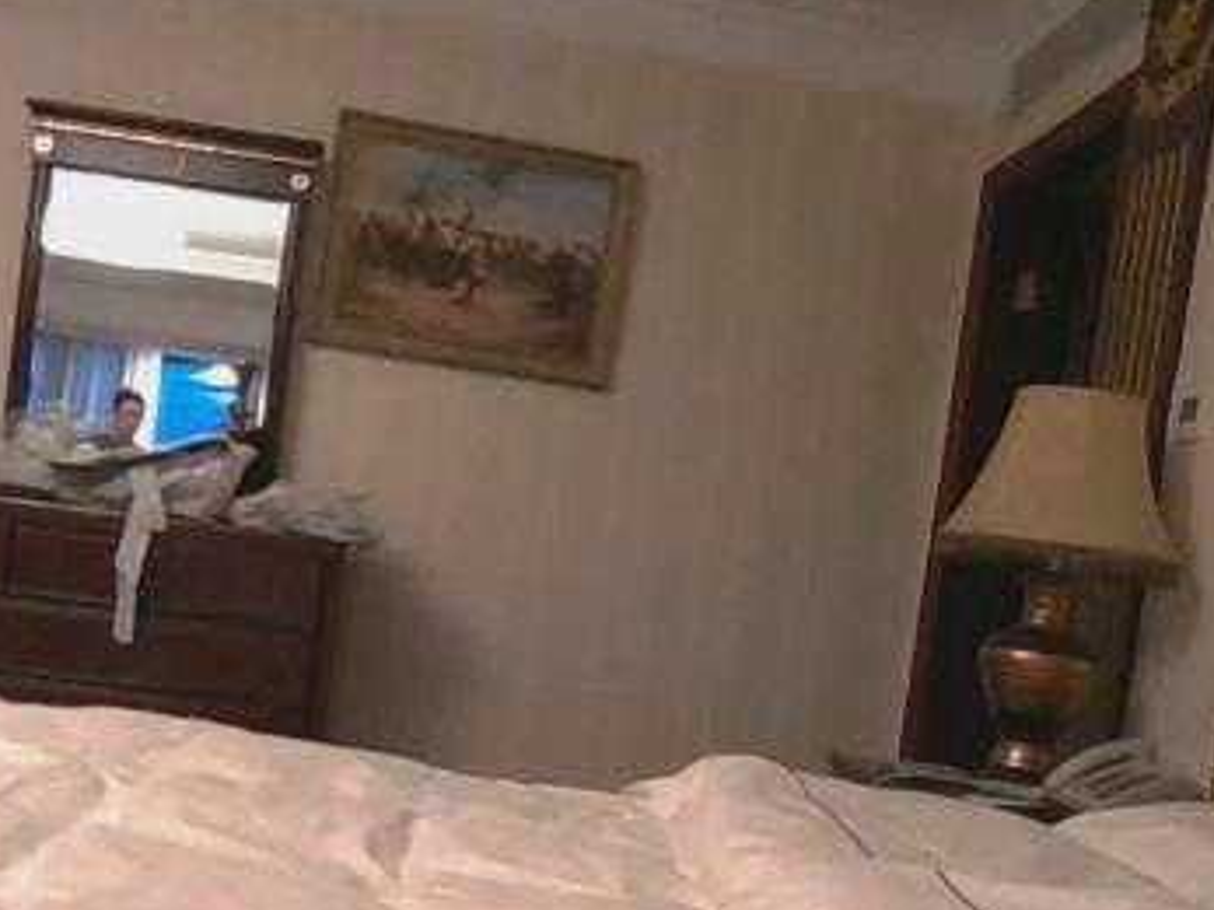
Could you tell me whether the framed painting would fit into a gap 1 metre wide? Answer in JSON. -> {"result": true}
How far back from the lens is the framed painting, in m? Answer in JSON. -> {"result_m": 3.71}
